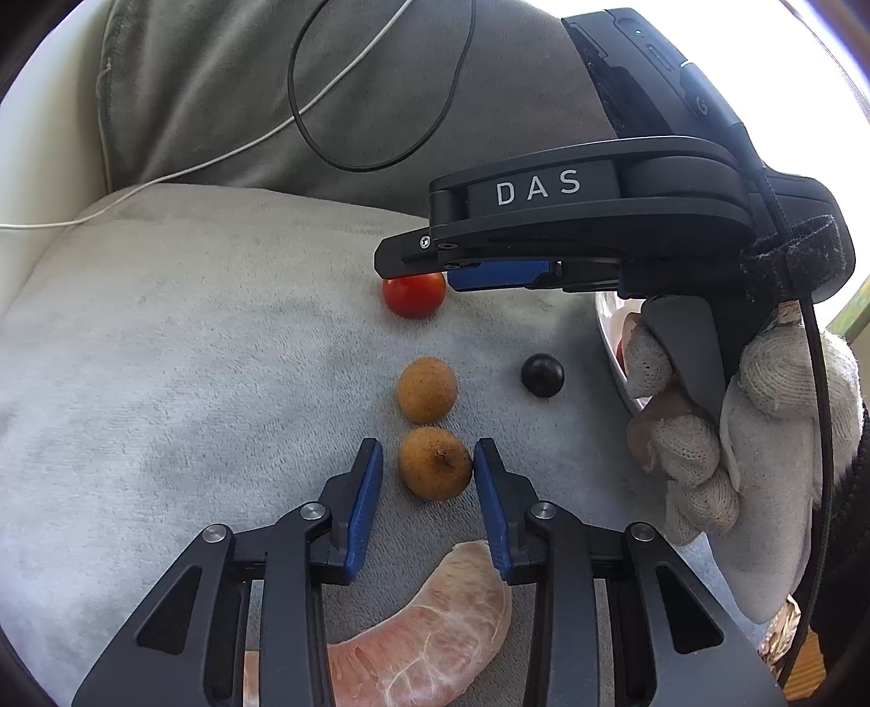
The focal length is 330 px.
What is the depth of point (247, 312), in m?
0.139
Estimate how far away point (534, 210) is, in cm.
6.7
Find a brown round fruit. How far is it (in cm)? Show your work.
Pixel: (433, 457)
Endpoints: (434, 427), (434, 500)
Apparent span = 500 - 427 = 73 px
Real span ≈ 2.6 cm
Depth = focal length × real span / apparent span = 330 × 2.6 / 73 = 11.8 cm
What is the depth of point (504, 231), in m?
0.075
